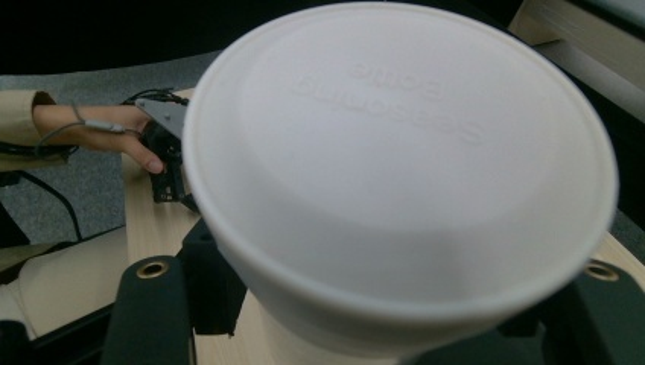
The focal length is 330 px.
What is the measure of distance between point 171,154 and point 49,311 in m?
0.249

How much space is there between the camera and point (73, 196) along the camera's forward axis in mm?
1212

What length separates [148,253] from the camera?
1.332 feet

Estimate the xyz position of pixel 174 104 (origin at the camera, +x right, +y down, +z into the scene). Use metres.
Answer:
(-0.178, -0.094, 0.396)

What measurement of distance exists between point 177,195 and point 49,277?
0.684 ft

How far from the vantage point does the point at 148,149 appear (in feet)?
1.347

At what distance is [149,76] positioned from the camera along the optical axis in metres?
1.549

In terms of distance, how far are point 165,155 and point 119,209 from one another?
38.00 inches

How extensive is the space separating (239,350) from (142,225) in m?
0.208

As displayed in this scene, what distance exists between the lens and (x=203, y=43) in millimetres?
1373

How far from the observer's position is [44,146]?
41.4 cm

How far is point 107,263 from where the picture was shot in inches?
17.95

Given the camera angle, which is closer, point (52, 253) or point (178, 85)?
point (52, 253)

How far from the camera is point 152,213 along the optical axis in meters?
0.441

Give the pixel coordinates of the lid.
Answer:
(402, 158)

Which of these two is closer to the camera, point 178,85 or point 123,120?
point 123,120

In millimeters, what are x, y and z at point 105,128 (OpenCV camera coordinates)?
(-263, -65, 400)
